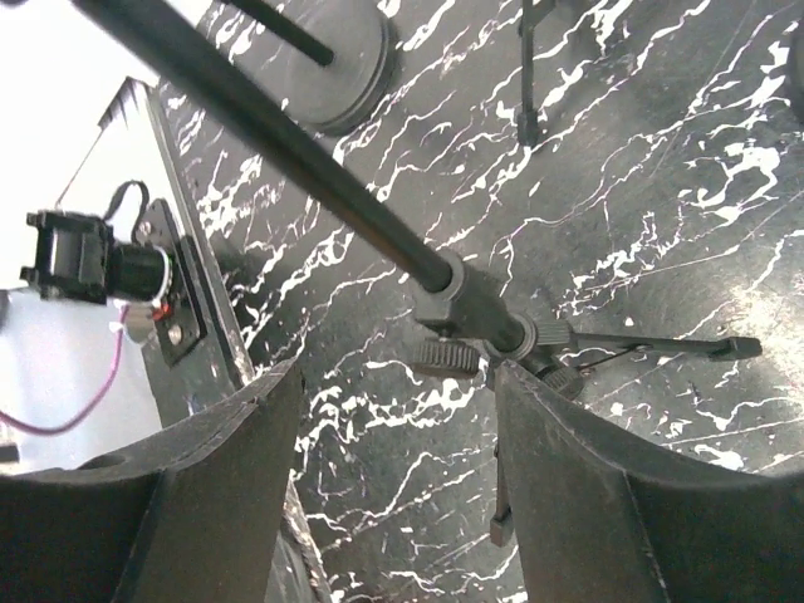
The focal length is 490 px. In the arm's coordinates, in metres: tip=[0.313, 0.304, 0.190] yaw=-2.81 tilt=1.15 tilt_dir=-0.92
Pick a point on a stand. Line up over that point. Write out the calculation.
Stand: pixel (339, 74)
Spot straight below the gripper: (567, 385)
Error right in the picture ≈ -0.164 m
Error up in the picture ≈ 0.253 m
Picture right, in the arm's axes = (cos(yaw), sin(yaw)) = (cos(-2.81), sin(-2.81)) = (-0.946, -0.326)
Picture up, in the arm's axes = (-sin(yaw), cos(yaw)) = (0.326, -0.946)
Move = error right × picture right + error up × picture up = -0.164 × (-0.946, -0.326) + 0.253 × (0.326, -0.946) = (0.238, -0.186) m
Goal = tip + move = (0.313, 0.304) + (0.238, -0.186) = (0.551, 0.118) m
Distance to move = √(0.238² + (-0.186)²) = 0.302 m
Lined up to begin with (within 0.02 m)? 0.302 ≥ 0.02, so no
